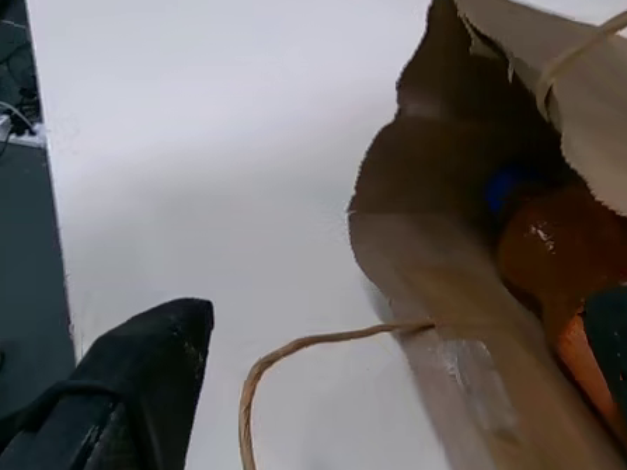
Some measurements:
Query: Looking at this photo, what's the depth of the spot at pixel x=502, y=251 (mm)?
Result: That's 257 mm.
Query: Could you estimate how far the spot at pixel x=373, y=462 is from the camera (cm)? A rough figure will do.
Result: Its depth is about 22 cm.
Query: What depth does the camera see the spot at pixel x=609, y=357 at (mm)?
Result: Approximately 90 mm.
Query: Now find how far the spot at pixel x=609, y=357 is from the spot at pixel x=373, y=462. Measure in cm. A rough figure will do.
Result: Roughly 15 cm.
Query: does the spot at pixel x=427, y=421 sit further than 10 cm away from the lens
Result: yes
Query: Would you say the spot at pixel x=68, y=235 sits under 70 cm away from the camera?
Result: yes
